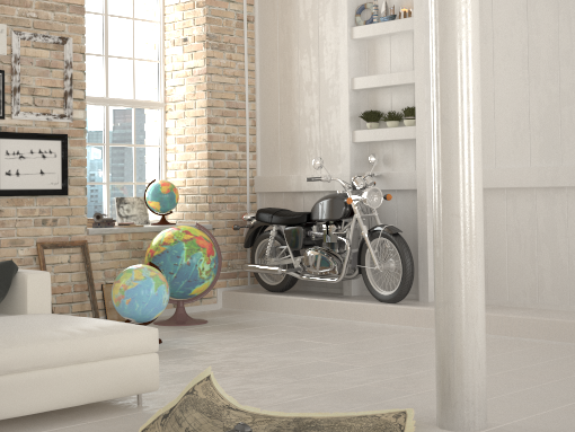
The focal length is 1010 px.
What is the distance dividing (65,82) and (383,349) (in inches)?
143

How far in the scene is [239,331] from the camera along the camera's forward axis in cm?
837

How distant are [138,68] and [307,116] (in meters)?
1.81

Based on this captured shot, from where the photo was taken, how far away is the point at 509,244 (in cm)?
839

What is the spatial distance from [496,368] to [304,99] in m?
4.23

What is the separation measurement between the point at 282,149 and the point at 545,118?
2.96 m

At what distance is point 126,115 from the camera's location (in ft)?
33.0

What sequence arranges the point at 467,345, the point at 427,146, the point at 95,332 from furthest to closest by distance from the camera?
1. the point at 427,146
2. the point at 95,332
3. the point at 467,345

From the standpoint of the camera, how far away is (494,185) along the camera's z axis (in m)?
8.39

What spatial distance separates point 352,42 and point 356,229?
177cm

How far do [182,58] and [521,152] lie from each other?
12.1 feet

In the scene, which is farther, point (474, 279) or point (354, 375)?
point (354, 375)

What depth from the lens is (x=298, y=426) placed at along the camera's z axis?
192 inches

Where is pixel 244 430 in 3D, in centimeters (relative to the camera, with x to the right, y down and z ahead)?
(-19, 93, 440)

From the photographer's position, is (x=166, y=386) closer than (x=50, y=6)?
Yes

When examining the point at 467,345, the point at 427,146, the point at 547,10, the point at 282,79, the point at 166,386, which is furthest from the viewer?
the point at 282,79

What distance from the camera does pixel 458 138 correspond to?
4.74 meters

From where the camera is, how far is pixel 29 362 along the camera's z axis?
485 centimetres

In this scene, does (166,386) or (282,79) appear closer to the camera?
(166,386)

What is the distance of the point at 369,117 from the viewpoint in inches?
363

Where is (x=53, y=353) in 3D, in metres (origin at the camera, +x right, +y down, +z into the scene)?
(-1.15, 0.67, 4.94)

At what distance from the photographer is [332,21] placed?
9.67 m

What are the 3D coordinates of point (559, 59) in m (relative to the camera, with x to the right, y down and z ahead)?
(2.17, -1.25, 8.02)
